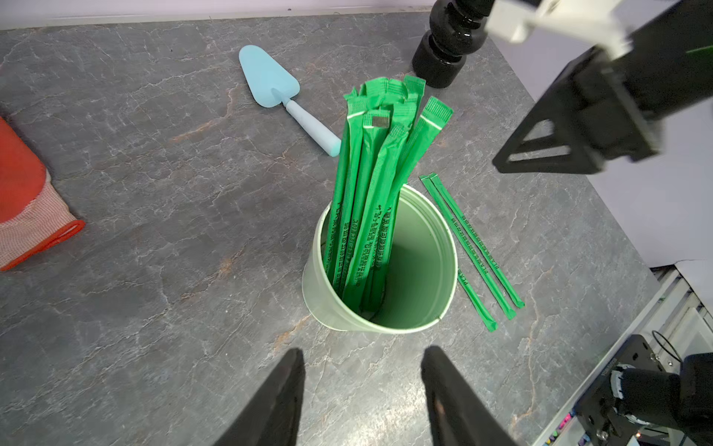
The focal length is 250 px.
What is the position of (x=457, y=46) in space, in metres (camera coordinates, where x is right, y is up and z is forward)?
(0.164, 0.271, 0.418)

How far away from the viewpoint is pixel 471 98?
1.667ft

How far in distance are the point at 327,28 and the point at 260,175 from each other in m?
0.31

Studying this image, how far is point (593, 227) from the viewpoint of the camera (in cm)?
48.0

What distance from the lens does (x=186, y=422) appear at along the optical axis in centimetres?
23.2

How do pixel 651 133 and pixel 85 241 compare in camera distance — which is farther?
pixel 85 241

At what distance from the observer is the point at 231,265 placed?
0.29 m

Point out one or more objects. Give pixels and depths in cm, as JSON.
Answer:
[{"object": "straws", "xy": [370, 194], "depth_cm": 15.2}]

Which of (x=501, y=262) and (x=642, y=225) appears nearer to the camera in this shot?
(x=501, y=262)

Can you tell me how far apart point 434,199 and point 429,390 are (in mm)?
330

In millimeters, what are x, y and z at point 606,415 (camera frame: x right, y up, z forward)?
(336, -249, 340)

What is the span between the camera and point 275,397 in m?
0.07

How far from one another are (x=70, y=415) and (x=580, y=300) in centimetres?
64.1

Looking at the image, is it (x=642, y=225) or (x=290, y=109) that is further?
(x=642, y=225)

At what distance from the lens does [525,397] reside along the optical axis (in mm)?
330

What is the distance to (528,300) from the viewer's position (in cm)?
38.1

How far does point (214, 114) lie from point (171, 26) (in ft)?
0.51

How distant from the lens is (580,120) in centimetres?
15.4
